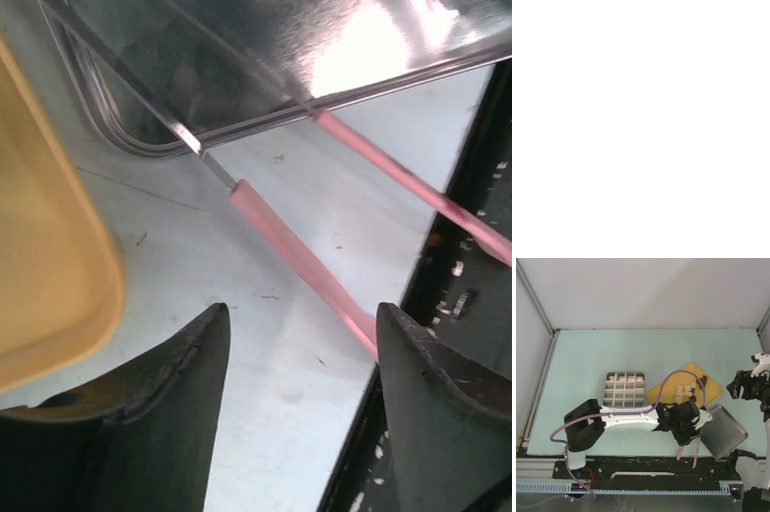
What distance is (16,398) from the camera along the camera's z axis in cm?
20.8

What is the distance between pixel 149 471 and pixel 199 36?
0.144 metres

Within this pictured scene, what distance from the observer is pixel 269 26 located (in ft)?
0.546

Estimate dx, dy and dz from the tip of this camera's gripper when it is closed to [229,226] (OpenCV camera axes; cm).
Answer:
(-2.5, -3.0, 4.1)

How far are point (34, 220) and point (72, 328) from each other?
4.6 cm

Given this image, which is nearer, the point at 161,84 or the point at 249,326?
the point at 161,84

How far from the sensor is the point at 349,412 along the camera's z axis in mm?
219

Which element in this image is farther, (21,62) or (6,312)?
(6,312)

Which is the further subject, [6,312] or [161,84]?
[6,312]

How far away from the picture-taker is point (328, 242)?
19.3 centimetres

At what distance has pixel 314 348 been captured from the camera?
0.208m

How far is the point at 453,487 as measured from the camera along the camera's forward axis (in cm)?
7.4

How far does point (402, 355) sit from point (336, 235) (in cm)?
8.7

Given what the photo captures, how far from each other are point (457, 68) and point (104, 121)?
0.137 m

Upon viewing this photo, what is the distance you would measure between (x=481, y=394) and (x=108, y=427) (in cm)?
5.8

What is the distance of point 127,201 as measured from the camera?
7.28 inches

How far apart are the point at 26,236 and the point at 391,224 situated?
0.145 m

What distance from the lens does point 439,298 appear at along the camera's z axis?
0.663ft

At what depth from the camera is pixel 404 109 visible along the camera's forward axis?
7.04 inches

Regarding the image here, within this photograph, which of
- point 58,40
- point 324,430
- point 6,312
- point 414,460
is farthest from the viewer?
point 324,430

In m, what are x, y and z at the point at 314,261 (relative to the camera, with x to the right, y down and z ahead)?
(0.026, 0.003, 0.196)

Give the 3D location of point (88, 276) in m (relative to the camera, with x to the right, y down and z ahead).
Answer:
(-0.065, 0.008, 0.190)

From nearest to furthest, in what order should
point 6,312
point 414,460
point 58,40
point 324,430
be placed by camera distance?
point 414,460 → point 58,40 → point 6,312 → point 324,430

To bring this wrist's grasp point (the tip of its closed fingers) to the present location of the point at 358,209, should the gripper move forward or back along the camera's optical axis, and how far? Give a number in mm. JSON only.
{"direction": "forward", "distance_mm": 41}

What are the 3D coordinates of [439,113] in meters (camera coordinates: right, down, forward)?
(0.075, -0.058, 0.180)

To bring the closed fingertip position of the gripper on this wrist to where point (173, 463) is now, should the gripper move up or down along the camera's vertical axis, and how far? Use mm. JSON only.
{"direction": "down", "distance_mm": 24}

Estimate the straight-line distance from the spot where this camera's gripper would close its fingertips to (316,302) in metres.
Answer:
0.054
